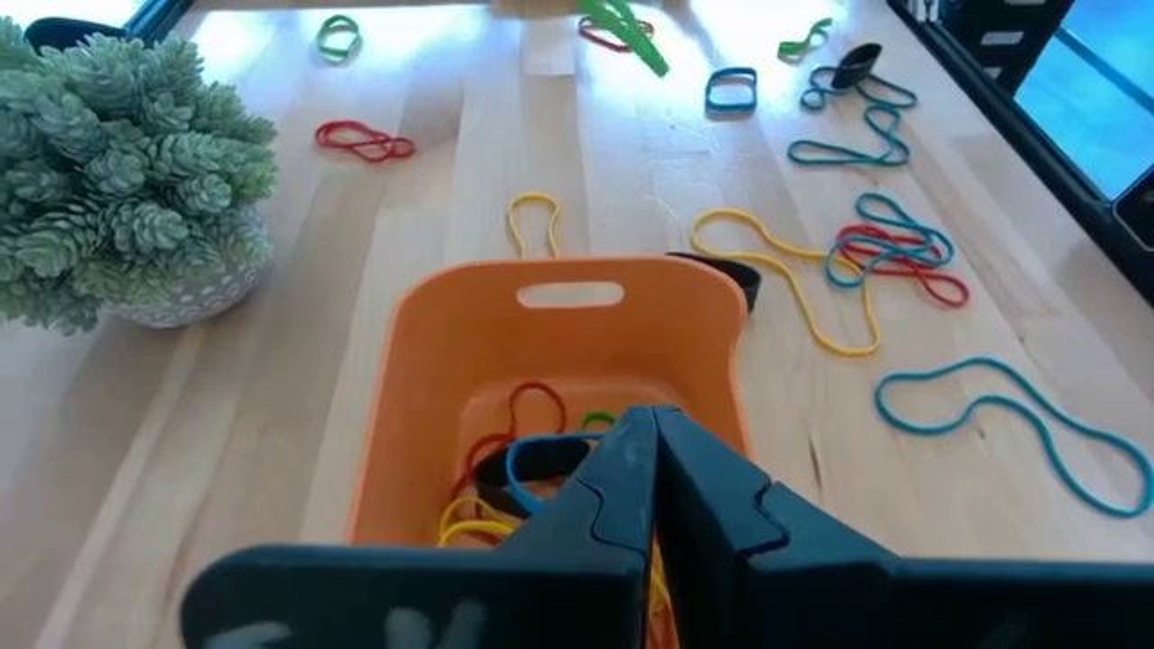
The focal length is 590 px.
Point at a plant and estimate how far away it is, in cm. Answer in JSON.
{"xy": [137, 170], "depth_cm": 24.1}
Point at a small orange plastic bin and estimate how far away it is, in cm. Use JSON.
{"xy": [639, 350], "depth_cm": 29.0}
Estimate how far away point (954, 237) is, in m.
0.376
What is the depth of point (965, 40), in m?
0.676
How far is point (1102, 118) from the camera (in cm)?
198.2
